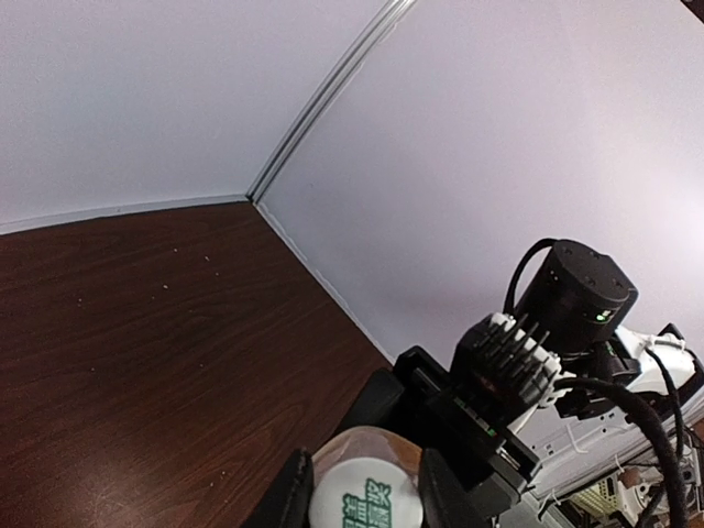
[INFO] cap pixel: (363, 505)
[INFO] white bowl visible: False.
